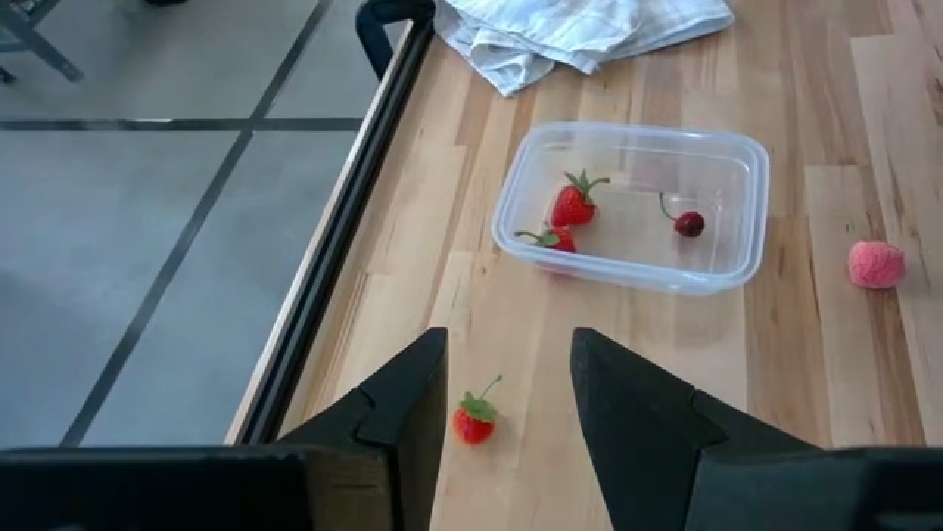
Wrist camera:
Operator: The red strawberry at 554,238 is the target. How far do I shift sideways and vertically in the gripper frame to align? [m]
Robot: right 0.051, down 0.049
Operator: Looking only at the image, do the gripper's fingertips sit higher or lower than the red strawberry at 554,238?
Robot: lower
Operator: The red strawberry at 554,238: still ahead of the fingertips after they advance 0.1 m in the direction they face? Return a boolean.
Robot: true
